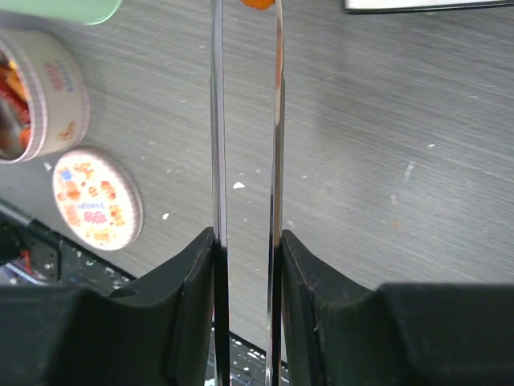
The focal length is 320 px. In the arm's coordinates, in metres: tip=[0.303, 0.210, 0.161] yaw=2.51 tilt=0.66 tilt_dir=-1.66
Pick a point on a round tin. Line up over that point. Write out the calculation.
Round tin: pixel (97, 197)
Spot straight below the gripper: (312, 167)
Gap right in the picture ≈ -0.254 m
Gap up in the picture ≈ -0.057 m
Picture right, in the arm's axes = (cos(yaw), sin(yaw)) = (cos(2.51), sin(2.51)) = (-0.807, 0.590)
Picture up, in the arm's axes = (-sin(yaw), cos(yaw)) = (-0.590, -0.807)
Move = gap right × picture right + gap up × picture up = -0.254 × (-0.807, 0.590) + (-0.057) × (-0.590, -0.807) = (0.239, -0.104) m
New position = tip + move = (0.303, 0.210) + (0.239, -0.104) = (0.542, 0.106) m
Distance to move = √(0.239² + (-0.104)²) = 0.261 m
Lined up already (within 0.02 m)? 0.261 ≥ 0.02, so no
